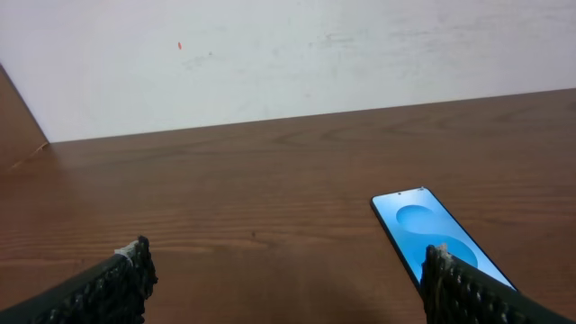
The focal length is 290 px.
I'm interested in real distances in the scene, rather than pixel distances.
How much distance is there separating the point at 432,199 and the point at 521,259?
9.8cm

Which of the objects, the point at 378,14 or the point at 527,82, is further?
the point at 527,82

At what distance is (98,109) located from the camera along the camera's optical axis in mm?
605

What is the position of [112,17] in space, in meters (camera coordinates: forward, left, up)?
(0.521, 0.321, 0.260)

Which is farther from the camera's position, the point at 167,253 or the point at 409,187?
the point at 409,187

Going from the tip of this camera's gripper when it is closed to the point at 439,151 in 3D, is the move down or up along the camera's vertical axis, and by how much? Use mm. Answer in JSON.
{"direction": "up", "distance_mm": 50}

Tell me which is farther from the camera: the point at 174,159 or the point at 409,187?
the point at 174,159

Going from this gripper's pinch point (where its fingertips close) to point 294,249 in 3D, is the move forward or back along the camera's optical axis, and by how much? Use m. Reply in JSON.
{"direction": "forward", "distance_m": 0.217}

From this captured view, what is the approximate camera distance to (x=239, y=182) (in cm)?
43.1

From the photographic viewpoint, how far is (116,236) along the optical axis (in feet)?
1.181

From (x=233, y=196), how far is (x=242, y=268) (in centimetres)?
12.5

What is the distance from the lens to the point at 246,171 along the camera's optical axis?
0.456m

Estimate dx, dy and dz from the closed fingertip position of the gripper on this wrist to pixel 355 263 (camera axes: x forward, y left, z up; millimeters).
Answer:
(193, -65, -66)

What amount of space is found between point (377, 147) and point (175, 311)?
0.362 metres

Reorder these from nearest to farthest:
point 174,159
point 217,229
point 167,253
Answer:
1. point 167,253
2. point 217,229
3. point 174,159

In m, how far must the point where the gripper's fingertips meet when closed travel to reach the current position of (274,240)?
0.237

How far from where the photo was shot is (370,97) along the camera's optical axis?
59.6 centimetres

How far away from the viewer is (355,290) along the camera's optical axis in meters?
0.263

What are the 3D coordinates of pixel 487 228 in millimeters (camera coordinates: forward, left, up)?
(307, -209, -70)

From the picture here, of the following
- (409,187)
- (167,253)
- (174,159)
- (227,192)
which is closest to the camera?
(167,253)

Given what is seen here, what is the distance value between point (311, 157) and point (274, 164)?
59 mm

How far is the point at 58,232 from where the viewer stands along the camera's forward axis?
378 millimetres

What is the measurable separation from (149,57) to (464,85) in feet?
2.042

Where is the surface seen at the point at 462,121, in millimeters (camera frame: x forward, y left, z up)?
(517, -305, 71)

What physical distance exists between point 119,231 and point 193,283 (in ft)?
0.480

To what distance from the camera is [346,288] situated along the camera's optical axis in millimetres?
266

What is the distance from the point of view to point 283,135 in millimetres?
547
